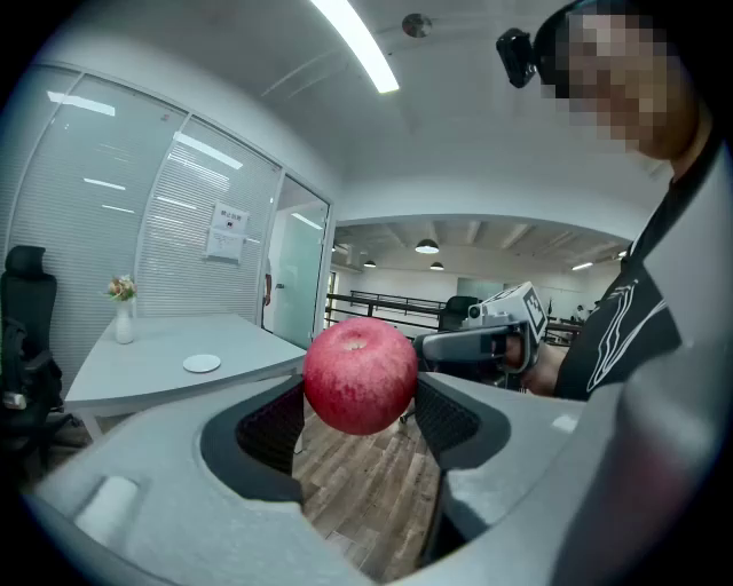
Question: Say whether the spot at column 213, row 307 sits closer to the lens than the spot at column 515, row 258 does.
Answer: yes

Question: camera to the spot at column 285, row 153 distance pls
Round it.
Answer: 1.6m

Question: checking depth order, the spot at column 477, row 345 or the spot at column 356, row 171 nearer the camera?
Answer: the spot at column 477, row 345

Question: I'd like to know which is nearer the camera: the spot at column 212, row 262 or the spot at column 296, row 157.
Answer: the spot at column 212, row 262

